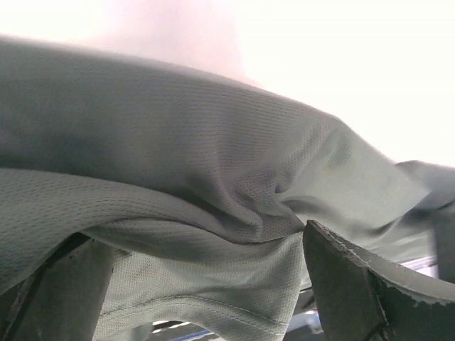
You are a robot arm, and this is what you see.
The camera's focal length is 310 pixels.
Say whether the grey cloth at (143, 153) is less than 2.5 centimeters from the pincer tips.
no
